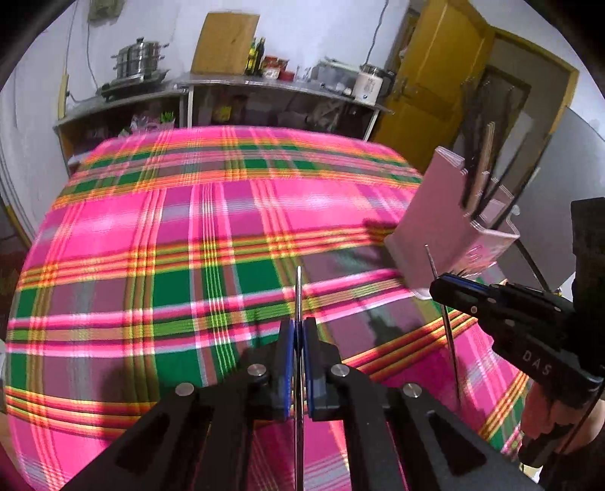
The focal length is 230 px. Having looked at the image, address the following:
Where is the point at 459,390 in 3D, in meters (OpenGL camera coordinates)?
(0.165, -0.131, -0.172)

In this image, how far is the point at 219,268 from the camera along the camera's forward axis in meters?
0.203

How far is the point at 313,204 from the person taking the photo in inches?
11.57

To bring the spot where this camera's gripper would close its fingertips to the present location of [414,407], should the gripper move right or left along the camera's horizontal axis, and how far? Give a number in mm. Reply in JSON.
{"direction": "right", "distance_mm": 36}

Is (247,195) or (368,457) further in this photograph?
(247,195)

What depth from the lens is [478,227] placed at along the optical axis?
0.160 metres

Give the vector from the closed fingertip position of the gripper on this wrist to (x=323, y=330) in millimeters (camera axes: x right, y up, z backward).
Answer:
(20, -21, -60)

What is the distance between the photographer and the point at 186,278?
188mm

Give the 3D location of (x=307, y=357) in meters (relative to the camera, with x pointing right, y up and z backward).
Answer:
(0.003, -0.037, -0.087)

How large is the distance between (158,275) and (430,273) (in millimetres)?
271

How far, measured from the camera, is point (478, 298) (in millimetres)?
121

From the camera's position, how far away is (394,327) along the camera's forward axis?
206 millimetres

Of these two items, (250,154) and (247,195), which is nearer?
(247,195)

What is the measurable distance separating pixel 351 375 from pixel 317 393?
14 mm

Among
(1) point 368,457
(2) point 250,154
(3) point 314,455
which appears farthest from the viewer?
(2) point 250,154

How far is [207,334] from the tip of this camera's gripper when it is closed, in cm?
8.1

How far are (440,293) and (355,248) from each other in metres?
0.127

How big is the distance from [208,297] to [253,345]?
0.181 feet

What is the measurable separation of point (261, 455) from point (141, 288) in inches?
6.52

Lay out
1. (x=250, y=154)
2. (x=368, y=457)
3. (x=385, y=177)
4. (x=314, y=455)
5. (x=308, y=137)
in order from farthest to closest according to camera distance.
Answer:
(x=308, y=137) > (x=385, y=177) > (x=250, y=154) > (x=314, y=455) > (x=368, y=457)

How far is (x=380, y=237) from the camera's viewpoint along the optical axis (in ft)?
0.940

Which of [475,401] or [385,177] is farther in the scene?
[385,177]

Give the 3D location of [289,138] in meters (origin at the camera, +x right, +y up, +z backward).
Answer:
(-0.022, 0.261, -0.432)

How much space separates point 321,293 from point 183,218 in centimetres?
16.6

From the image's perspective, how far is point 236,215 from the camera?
0.818 feet

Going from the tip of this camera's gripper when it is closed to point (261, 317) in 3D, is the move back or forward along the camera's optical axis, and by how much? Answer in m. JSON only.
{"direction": "forward", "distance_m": 0.054}

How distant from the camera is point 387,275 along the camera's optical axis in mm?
247
